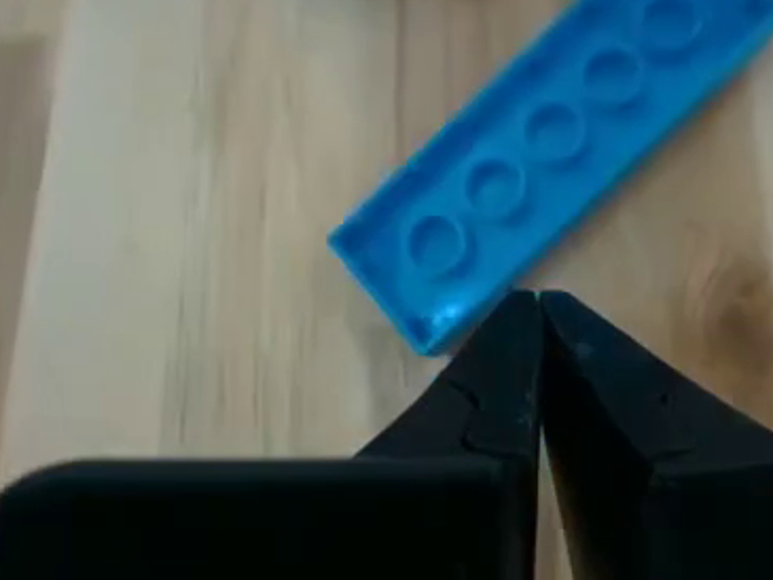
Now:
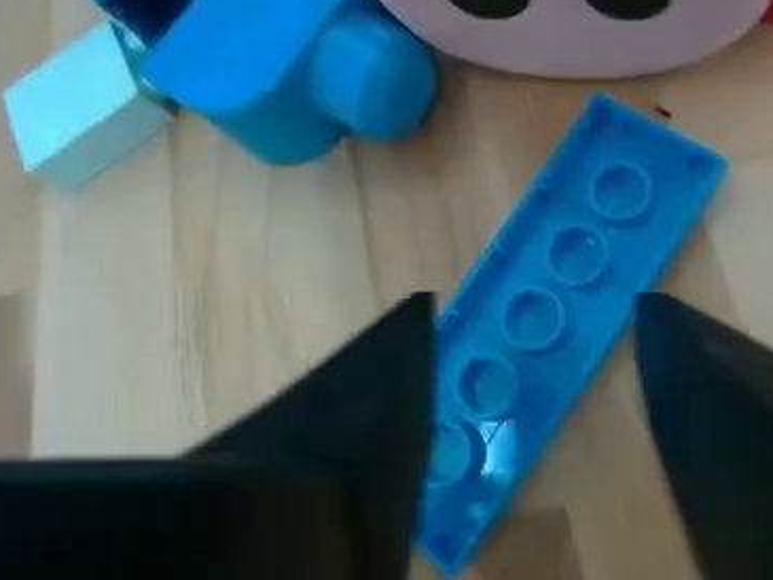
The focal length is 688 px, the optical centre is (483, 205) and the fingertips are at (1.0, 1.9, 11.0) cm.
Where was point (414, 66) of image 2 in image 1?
out of view
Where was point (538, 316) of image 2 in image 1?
[559, 129]
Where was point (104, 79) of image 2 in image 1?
out of view
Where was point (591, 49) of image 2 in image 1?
out of view
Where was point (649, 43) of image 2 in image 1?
out of view
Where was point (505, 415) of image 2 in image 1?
[504, 219]
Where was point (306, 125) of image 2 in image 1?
out of view
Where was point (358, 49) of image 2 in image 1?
out of view
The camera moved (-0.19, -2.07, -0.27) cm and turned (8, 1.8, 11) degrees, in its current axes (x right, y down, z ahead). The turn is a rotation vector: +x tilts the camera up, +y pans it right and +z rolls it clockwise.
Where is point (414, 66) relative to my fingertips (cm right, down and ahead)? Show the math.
Same point in image 1: out of view, so can't triangulate
Estimated depth ≈ 15.6 cm
Right of the camera = (x − centre x) × depth / focal length = (414 − 483) × 15.6 / 688 = -1.6 cm
Down from the camera = (y − centre y) × depth / focal length = (66 − 205) × 15.6 / 688 = -3.2 cm
From the fingertips = (right, down, depth) − fingertips = (-1.6, -3.2, 15.6) − (1.0, 1.9, 11.0) = (-2.6, -5.1, 4.6) cm
Between the fingers? no
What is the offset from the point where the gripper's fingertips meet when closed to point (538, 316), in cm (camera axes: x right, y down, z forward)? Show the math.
Same point in image 1: (559, 129)
Lens distortion: small
With the camera's turn undone = (559, 129) rotated by (-8, -1.8, -11) degrees = (530, 214)
Shift in y = 214 − 316 = -102 px
Pixels from centre = 214 − 205 = 9 px
Depth = (focal length × move down − pixels from centre × move ahead) / shift = (688 × (-2.07) − 9 × (-0.27)) / (-102) = (-1424.16 − (-2.43)) / (-102) = -1421.73 / (-102) = 13.9 cm
Right of the camera = (x − centre x) × depth / focal length = (538 − 483) × 13.9 / 688 = 1.1 cm
Down from the camera = (y − centre y) × depth / focal length = (316 − 205) × 13.9 / 688 = 2.2 cm
From the fingertips = (right, down, depth) − fingertips = (1.1, 2.2, 13.9) − (1.0, 1.9, 11.0) = (0.1, 0.3, 2.9) cm
Between the fingers? no
